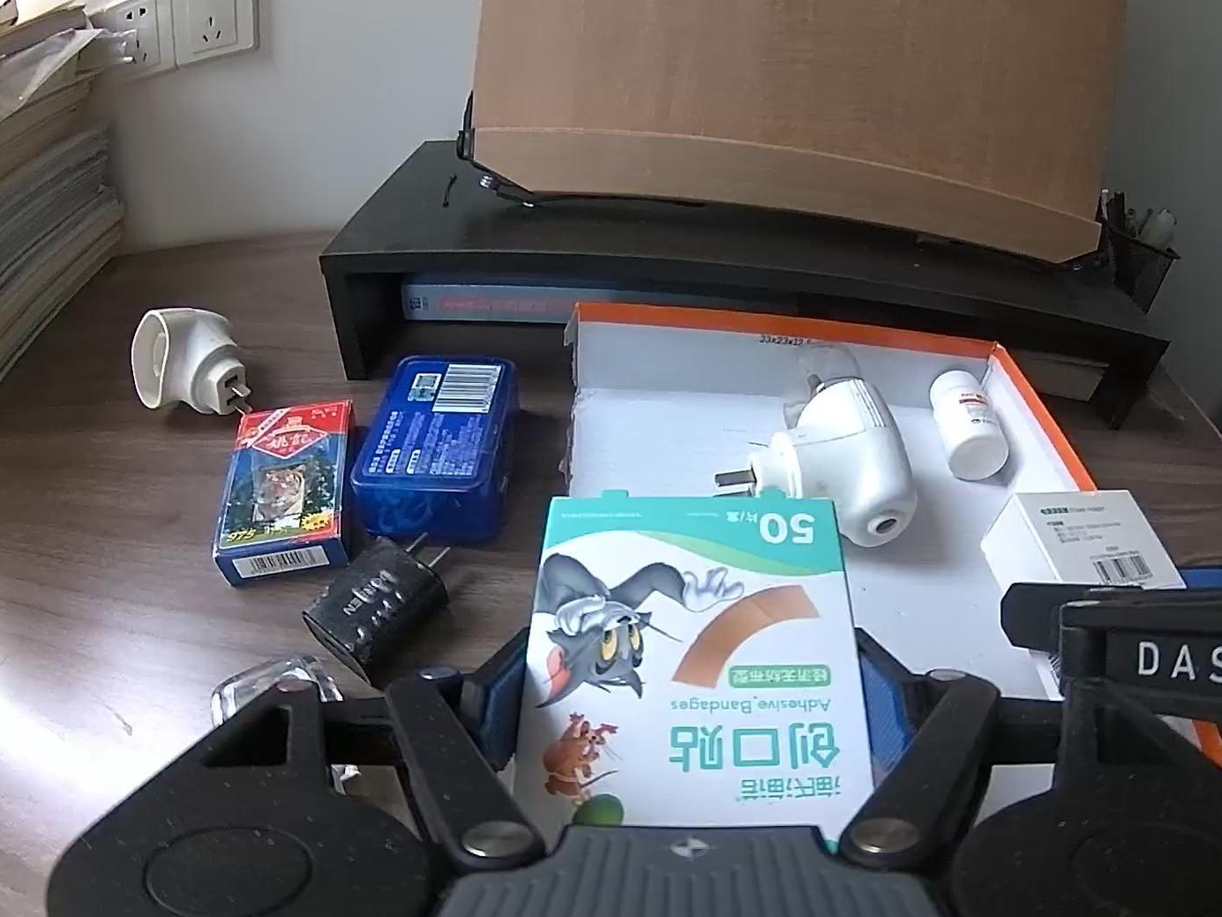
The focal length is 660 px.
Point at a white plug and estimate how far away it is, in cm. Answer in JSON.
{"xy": [184, 357], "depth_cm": 25.7}
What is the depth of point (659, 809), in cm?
10.6
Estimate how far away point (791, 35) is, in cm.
28.9
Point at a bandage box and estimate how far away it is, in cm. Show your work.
Position in the image: (694, 691)
Opposite edges: (527, 669), (858, 665)
Span in pixels = √((858 − 527)² + (669 − 665)²) = 331 px
Real span ≈ 6.5 cm
Distance = focal length × real span / span in pixels = 660 × 6.5 / 331 = 13.0 cm
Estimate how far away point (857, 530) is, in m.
0.254
